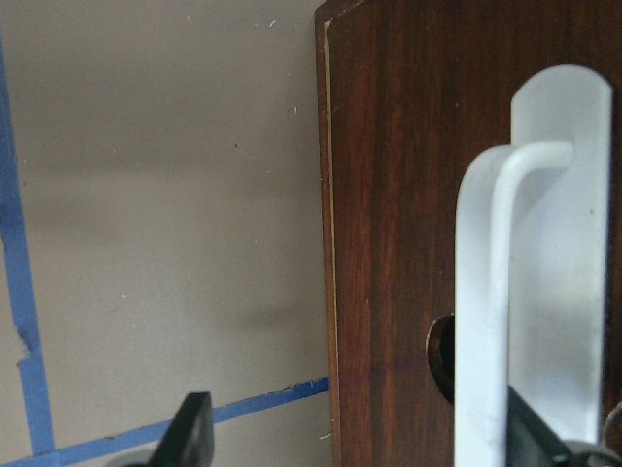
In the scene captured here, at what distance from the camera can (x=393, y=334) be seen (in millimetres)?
223

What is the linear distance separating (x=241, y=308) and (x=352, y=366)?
72mm

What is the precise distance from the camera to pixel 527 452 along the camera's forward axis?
0.118 metres

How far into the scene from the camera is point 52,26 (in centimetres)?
20.4

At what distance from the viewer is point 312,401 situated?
0.290m

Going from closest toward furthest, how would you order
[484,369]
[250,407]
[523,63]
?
1. [484,369]
2. [523,63]
3. [250,407]

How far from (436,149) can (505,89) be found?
0.039 m

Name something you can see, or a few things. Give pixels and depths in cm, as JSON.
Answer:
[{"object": "handle", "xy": [505, 291], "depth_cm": 11.7}]

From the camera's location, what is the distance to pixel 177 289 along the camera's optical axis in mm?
243

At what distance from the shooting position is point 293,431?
28.6 cm

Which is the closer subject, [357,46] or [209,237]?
[357,46]

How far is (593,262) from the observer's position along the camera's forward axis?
12.2 cm

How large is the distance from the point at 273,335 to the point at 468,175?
0.181 meters

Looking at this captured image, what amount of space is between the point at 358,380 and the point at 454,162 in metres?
0.142

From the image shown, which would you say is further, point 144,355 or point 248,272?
point 248,272

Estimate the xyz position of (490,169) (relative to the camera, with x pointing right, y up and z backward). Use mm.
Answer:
(46, 16, -118)

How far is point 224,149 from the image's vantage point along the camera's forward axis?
9.71 inches

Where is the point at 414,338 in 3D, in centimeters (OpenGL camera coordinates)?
(4.6, -5.0, -21.0)
